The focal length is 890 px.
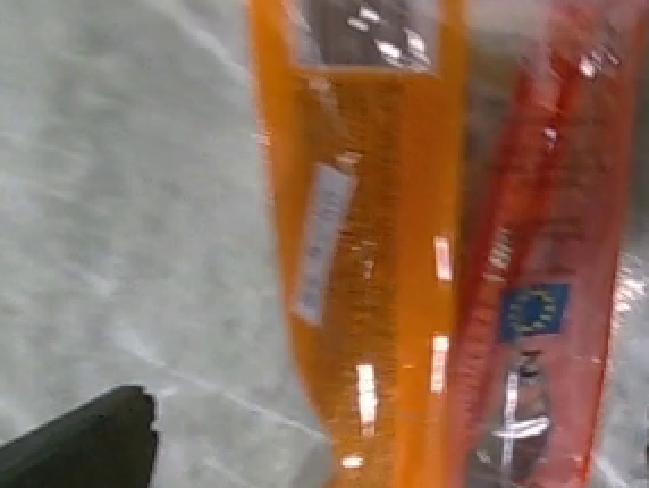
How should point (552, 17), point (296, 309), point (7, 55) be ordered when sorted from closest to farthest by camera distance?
1. point (552, 17)
2. point (296, 309)
3. point (7, 55)

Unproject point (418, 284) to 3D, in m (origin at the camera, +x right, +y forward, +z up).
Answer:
(0.018, 0.164, -0.008)

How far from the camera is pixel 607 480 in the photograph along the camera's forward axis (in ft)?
0.653

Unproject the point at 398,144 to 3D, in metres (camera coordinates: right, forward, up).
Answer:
(0.013, 0.157, 0.017)

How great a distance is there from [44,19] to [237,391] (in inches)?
3.61

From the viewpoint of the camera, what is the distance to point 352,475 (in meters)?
0.187

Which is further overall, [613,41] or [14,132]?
[14,132]

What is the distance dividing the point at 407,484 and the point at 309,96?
8.2cm

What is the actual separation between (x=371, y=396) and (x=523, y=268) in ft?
0.131

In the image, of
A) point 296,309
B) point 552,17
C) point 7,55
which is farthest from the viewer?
point 7,55

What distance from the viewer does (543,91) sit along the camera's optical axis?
0.511 ft

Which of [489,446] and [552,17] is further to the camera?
[489,446]

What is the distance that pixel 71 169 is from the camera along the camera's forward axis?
20.5cm

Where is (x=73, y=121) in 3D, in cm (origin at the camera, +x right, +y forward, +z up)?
(-5.3, 20.0, 2.6)

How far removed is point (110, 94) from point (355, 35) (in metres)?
0.065

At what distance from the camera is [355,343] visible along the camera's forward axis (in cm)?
17.3

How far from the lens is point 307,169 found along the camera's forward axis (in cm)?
16.2

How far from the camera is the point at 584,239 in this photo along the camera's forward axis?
16.5 centimetres

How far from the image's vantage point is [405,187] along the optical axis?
0.159 metres

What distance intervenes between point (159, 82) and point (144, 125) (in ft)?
0.034

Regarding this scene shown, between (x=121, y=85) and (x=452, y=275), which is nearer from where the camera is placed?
(x=452, y=275)

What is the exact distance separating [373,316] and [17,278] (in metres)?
0.096

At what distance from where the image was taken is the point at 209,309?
0.209 meters
